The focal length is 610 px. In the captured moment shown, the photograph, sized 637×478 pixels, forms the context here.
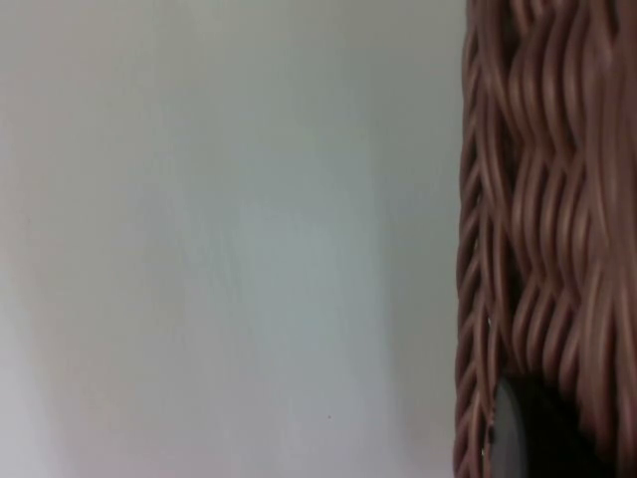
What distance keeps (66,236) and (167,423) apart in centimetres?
8.1

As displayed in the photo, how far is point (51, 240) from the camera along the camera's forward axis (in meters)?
0.213

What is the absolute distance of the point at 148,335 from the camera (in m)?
0.231

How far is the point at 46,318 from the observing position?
216 millimetres

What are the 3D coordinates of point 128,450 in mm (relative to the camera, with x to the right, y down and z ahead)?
(-74, 76, 234)

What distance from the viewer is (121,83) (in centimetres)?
22.0

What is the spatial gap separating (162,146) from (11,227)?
0.058m

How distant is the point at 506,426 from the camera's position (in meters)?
0.123

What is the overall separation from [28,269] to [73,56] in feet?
0.245

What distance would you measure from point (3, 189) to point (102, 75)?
0.052 meters

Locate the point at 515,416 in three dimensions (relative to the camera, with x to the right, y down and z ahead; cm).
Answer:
(3.9, 3.4, 12.5)

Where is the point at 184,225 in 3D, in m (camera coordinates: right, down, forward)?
(-0.053, -0.009, 0.234)

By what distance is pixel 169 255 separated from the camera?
0.232 meters

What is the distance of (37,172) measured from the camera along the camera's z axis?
0.689 feet

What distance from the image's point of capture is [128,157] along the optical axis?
0.732ft

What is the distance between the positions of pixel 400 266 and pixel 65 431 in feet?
0.484

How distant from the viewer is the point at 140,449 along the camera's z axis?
9.28 inches

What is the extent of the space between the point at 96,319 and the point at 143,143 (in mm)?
66
